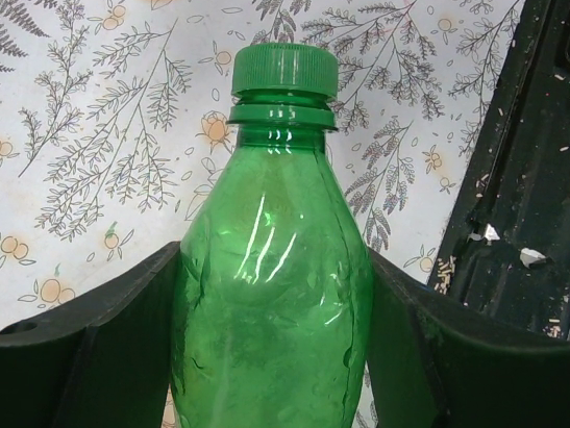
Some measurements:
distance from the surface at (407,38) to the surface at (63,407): 27.6 centimeters
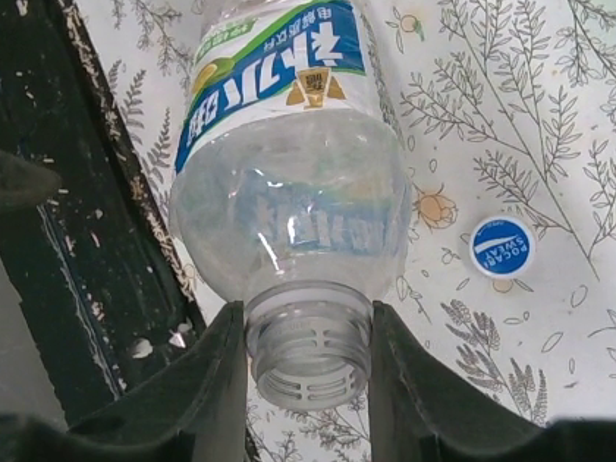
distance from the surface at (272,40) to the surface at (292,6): 2.0 centimeters
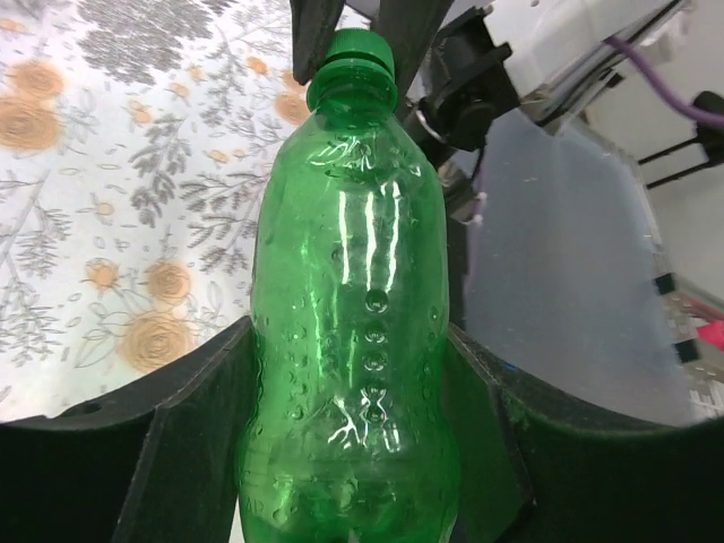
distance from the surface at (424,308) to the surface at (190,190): 26.8 centimeters
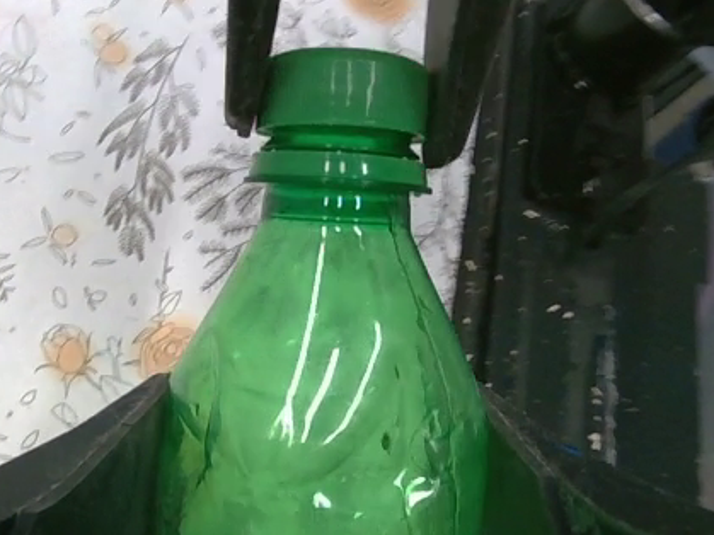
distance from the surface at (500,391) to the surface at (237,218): 14.2 centimeters
